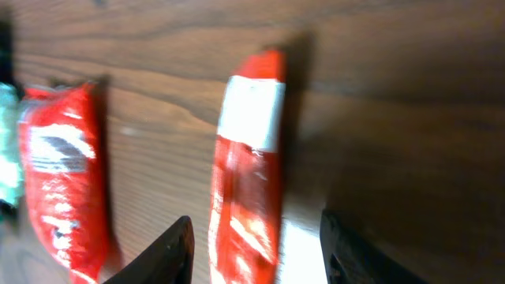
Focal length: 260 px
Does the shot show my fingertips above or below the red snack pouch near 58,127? below
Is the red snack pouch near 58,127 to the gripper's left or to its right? left
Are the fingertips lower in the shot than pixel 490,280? no
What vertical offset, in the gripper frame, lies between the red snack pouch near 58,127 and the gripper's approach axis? up: 0.4 inches
